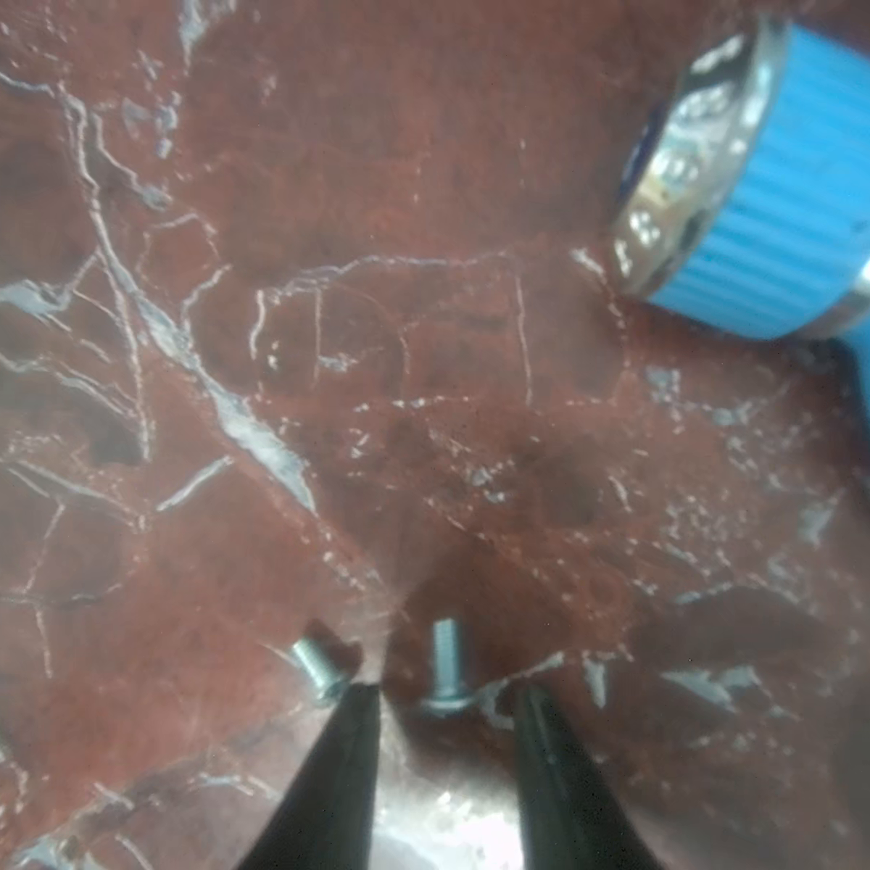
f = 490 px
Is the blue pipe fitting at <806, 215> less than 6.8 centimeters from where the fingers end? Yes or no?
no

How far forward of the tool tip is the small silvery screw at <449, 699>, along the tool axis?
0.6 centimeters.

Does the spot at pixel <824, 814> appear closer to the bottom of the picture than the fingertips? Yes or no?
Yes.

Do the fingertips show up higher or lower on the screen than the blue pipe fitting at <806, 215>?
Lower.

